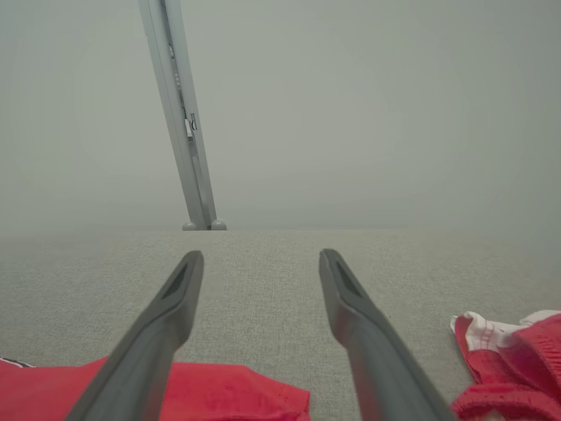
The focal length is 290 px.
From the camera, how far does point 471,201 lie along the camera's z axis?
2.111 ft

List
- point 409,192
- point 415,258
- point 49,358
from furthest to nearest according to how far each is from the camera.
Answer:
point 409,192
point 415,258
point 49,358

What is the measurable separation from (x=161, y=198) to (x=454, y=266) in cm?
63.7

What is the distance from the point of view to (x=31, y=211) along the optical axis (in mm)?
773

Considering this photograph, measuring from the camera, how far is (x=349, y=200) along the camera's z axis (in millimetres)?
678

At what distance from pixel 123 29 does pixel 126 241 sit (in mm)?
444

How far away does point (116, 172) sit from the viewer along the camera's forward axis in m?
0.699

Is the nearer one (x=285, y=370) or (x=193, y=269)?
(x=193, y=269)

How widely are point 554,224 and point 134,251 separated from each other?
0.828 m

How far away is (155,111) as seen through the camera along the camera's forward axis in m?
0.632

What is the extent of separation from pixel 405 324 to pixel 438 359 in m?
0.036

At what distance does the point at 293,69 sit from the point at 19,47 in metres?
0.599

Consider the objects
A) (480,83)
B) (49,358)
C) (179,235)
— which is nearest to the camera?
(49,358)

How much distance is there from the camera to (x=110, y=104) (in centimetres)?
63.3

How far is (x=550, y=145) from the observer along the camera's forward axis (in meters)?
0.578

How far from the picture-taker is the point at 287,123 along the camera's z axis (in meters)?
0.624

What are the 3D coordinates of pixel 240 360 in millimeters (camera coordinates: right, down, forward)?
(-31, 116, 214)

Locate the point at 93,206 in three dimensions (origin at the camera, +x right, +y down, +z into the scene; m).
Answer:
(-0.506, -0.013, 0.745)

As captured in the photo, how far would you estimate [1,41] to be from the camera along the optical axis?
1.942 ft

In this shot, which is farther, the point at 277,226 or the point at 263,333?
the point at 277,226

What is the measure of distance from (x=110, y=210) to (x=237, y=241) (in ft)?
1.739

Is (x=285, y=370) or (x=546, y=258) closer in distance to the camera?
(x=285, y=370)

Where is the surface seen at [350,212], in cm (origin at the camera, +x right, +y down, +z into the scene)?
(16.2, 0.6, 69.0)
